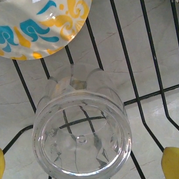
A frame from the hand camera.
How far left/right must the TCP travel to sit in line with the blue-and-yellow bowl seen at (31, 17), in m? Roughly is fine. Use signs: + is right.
-0.03

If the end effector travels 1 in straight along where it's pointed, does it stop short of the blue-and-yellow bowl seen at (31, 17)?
Yes

